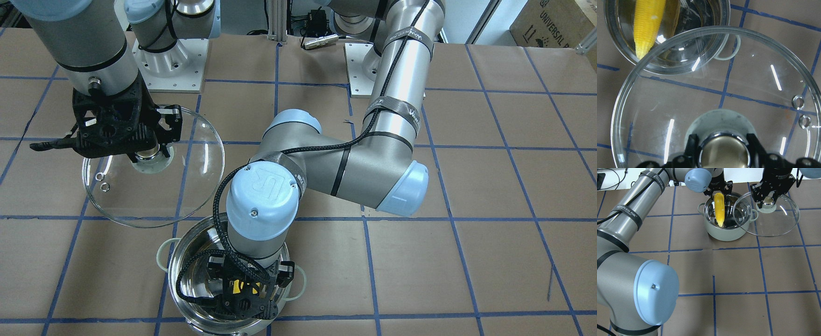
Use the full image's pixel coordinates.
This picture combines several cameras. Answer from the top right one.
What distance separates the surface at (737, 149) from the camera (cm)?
12.9 centimeters or so.
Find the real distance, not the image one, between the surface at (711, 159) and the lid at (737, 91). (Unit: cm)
I get 35.7 centimeters.
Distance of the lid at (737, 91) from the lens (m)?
0.475 meters.
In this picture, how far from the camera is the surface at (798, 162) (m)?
About 0.103 meters.
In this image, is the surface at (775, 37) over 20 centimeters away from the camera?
yep
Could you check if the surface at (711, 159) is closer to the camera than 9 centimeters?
nope
